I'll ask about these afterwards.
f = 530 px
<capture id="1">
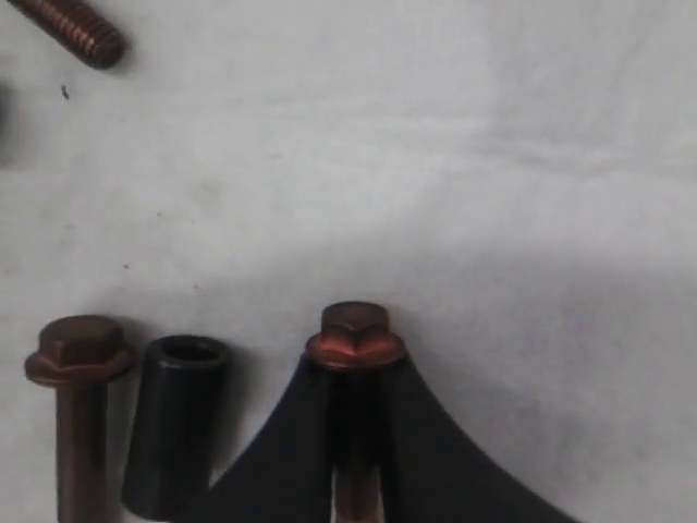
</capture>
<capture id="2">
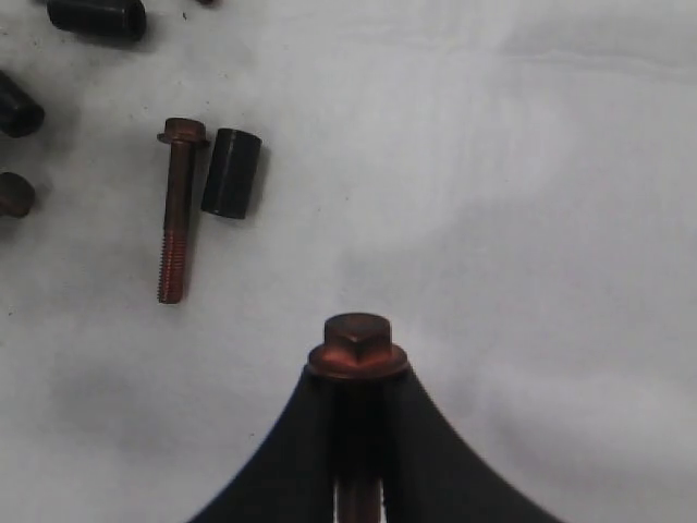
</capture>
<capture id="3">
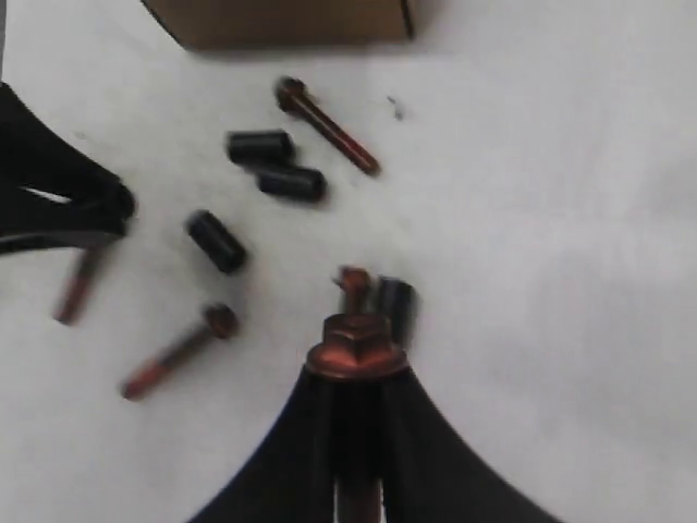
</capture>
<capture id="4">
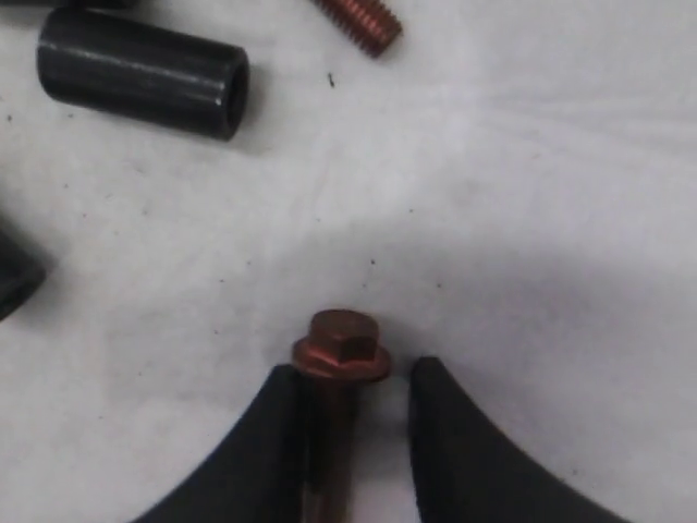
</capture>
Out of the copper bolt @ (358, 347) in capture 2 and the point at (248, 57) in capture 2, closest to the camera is the copper bolt @ (358, 347) in capture 2.
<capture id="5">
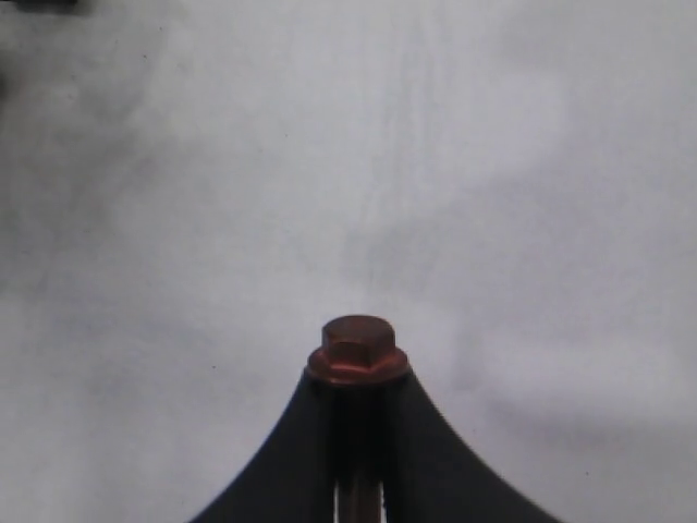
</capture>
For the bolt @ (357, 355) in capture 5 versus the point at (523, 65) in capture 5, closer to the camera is the bolt @ (357, 355) in capture 5.
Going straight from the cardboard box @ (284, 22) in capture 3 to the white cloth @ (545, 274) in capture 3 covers 17.5 centimetres.
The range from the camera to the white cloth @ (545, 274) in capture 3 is 23.6 centimetres.
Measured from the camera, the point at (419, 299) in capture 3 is 24.2 centimetres away.
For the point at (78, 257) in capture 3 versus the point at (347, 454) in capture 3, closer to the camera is the point at (347, 454) in capture 3.
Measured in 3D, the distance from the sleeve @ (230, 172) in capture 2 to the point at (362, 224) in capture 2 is 5.3 centimetres.
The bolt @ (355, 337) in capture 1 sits 9.6 centimetres from the camera.
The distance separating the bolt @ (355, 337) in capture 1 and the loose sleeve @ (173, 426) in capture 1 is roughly 3.8 centimetres.
